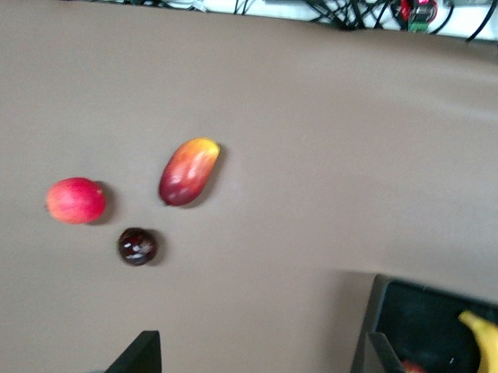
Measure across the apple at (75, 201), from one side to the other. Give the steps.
Physical span ≈ 7.1 cm
Opposite edges: (75, 177), (75, 223)
Apparent span = 223 - 177 = 46 px
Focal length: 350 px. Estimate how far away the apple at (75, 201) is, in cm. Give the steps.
Distance from the camera = focal length * physical span / apparent span = 350 * 7.1 / 46 = 54.0 cm
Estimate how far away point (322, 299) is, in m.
0.564
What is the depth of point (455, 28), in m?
0.545
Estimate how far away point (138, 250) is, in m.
0.532
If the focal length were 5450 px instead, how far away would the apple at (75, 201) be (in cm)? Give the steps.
Distance from the camera = focal length * physical span / apparent span = 5450 * 7.1 / 46 = 841.2 cm
